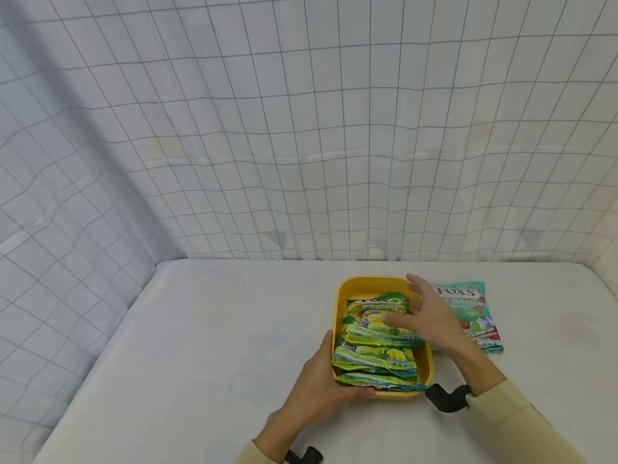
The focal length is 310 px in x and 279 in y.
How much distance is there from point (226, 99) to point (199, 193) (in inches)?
9.21

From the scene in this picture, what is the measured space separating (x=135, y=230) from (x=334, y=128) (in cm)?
51.3

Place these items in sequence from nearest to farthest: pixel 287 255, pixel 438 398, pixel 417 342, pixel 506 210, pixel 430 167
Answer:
pixel 438 398, pixel 417 342, pixel 430 167, pixel 506 210, pixel 287 255

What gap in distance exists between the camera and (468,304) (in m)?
0.574

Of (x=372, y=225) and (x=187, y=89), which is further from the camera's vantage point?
(x=372, y=225)

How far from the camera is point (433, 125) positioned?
1.630ft

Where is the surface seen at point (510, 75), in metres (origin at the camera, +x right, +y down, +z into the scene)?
(0.308, -0.265, 0.449)

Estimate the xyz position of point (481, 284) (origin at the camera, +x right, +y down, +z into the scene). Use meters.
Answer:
(0.362, 0.122, 0.620)

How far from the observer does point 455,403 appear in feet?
1.333

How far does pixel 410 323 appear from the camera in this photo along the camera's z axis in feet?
1.449

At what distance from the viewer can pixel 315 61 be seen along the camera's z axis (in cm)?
46.9

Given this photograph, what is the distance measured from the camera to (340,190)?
24.51 inches

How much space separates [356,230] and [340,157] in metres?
0.200

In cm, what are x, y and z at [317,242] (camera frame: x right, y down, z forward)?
(2.2, 2.6, 72.3)

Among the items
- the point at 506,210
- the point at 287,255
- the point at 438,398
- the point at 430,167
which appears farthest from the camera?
the point at 287,255

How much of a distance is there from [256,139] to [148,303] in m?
0.476

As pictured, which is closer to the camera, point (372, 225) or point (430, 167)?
point (430, 167)

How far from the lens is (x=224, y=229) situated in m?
0.733

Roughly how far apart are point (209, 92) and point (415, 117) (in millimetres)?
338

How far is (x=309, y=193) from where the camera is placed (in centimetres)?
62.8

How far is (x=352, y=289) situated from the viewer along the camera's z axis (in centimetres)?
63.4

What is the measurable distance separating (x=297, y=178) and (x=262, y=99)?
0.165 meters

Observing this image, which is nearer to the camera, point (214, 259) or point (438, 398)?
point (438, 398)
